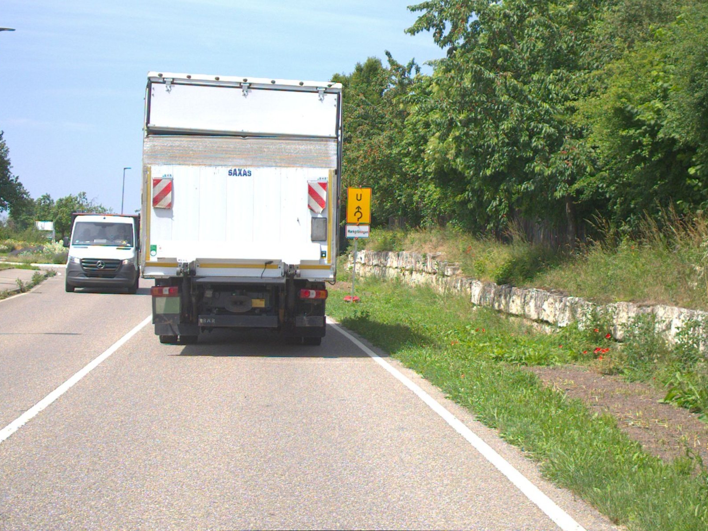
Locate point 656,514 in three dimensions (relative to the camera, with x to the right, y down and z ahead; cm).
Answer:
(165, 135, 829)

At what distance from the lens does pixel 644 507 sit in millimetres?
8405

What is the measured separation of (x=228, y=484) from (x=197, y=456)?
1.27 metres

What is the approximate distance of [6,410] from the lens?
13326 millimetres

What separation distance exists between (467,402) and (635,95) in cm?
1040

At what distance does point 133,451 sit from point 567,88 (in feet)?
58.5

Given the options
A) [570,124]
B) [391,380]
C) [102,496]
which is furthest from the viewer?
[570,124]

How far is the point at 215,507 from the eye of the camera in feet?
28.6

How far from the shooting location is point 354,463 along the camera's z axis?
10598mm

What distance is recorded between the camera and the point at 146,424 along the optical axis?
12607 mm

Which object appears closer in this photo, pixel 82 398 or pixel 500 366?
pixel 82 398

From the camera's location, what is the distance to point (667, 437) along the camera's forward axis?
42.4 feet

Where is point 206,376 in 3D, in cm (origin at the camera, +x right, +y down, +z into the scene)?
(-167, 125, 1712)

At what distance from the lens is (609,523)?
8.47 metres

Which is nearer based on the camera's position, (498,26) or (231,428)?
(231,428)

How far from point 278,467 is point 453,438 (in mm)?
2086

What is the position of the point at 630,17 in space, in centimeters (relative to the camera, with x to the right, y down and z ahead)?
(491, -437, 2696)

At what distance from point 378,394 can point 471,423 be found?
2461mm

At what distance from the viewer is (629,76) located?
2501 cm

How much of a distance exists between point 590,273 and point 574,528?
19.0 m

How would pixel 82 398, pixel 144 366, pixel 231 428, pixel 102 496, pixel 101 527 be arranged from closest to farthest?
pixel 101 527 → pixel 102 496 → pixel 231 428 → pixel 82 398 → pixel 144 366

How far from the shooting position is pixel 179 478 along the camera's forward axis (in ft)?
32.2

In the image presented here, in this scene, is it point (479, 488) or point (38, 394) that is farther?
point (38, 394)
